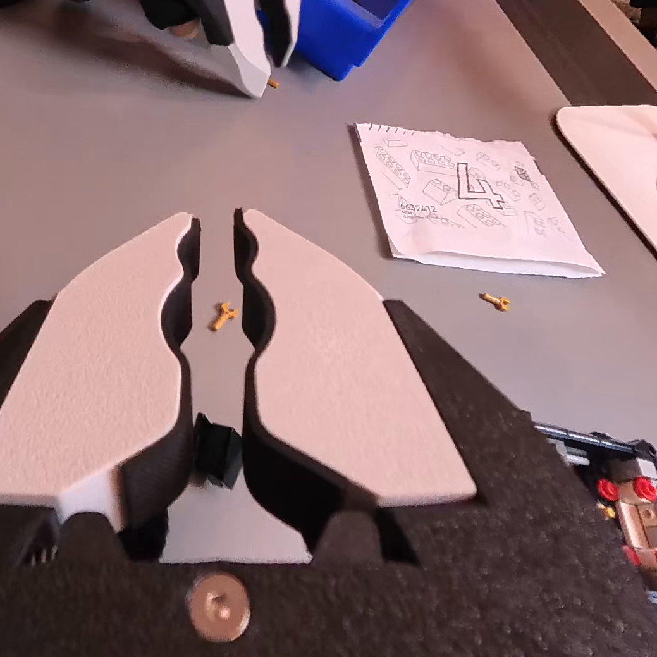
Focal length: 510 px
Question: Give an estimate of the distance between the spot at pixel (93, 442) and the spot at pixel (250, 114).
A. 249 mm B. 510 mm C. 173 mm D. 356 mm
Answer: A.

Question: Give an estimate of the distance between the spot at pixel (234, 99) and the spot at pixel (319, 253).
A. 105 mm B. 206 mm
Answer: B.

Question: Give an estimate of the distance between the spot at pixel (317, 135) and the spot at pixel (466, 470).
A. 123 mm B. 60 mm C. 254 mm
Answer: C.

